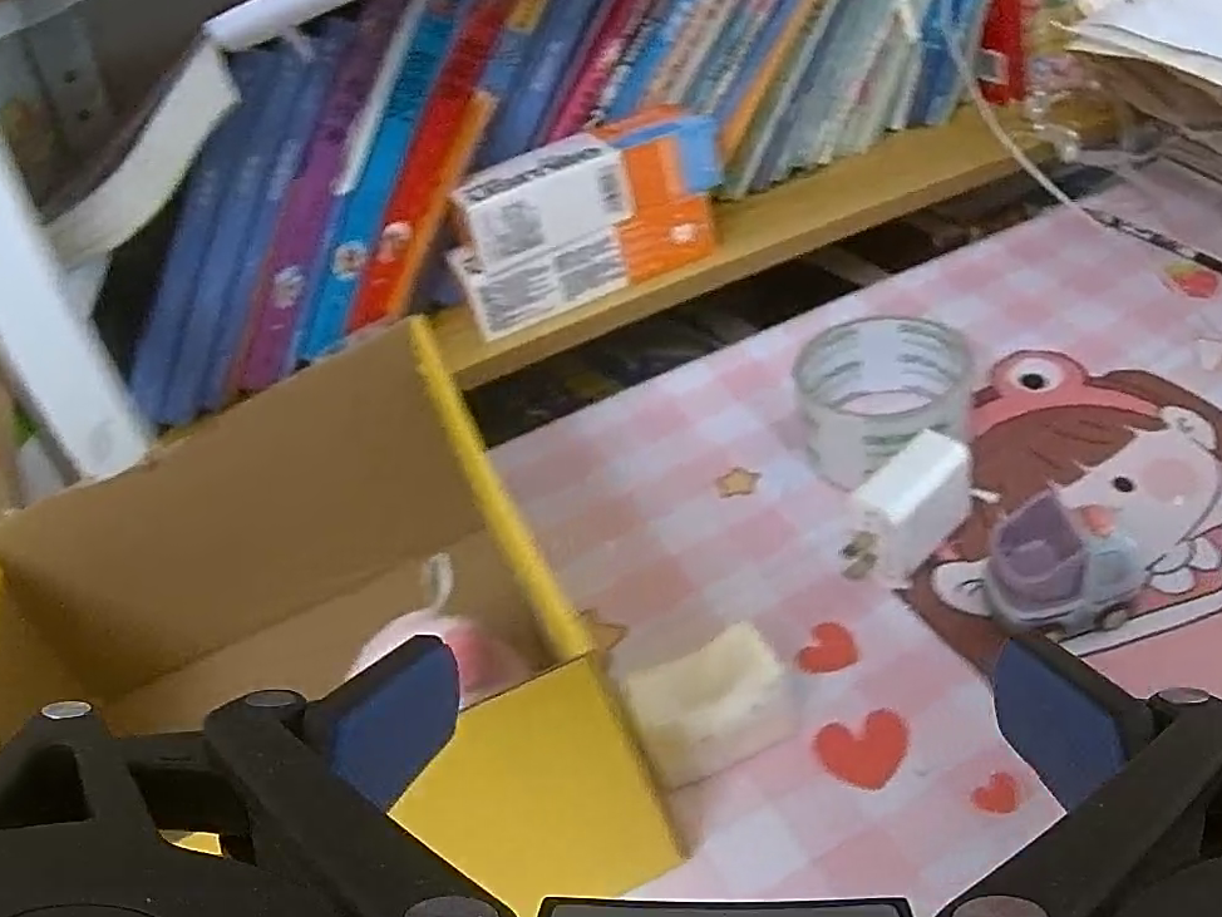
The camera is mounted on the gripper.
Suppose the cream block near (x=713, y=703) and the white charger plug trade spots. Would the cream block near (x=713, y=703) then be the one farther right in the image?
yes
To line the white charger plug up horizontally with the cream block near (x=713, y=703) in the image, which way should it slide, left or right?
left
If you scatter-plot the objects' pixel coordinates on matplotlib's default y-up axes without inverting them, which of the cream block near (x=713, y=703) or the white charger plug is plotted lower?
the white charger plug
